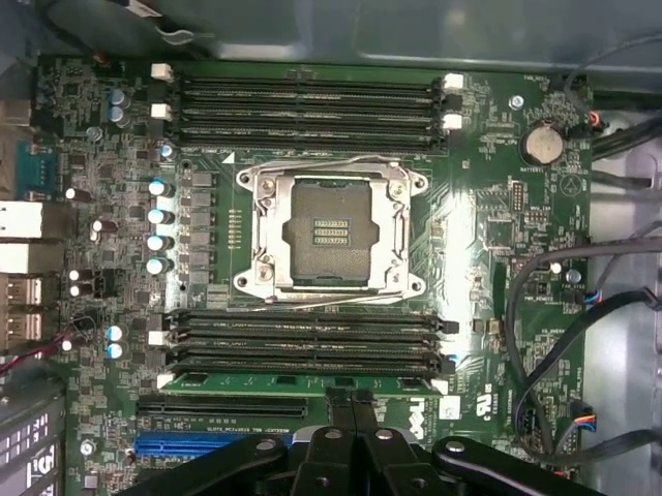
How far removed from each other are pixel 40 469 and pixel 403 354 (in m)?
0.20

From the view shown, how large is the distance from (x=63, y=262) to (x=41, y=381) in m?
0.07

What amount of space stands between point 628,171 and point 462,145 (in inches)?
4.09

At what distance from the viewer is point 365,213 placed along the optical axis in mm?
219

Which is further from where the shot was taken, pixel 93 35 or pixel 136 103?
pixel 136 103

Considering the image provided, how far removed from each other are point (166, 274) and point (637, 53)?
264mm

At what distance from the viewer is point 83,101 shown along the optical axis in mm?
219

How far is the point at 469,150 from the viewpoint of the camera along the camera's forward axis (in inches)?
8.76

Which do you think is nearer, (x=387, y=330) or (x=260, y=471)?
(x=260, y=471)

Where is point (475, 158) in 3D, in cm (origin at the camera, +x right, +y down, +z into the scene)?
(8.0, -5.2, 22.3)

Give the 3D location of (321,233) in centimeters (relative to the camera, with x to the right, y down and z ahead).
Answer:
(-0.5, -1.1, 21.9)

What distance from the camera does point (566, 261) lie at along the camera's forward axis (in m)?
0.22

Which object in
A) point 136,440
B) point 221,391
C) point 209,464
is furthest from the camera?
point 136,440

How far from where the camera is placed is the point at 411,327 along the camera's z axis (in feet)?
0.72

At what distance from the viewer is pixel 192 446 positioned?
0.704ft

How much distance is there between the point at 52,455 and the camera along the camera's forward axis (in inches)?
8.36

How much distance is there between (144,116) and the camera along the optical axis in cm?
22.0

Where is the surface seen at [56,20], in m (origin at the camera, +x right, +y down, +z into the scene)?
(-0.120, -0.103, 0.177)

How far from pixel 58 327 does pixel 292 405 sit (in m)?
0.13

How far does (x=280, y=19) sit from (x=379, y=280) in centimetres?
13.5

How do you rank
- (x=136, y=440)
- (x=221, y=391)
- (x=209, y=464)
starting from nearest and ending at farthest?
(x=209, y=464) < (x=221, y=391) < (x=136, y=440)

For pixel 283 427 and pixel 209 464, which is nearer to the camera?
pixel 209 464

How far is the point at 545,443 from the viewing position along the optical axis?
0.716 ft
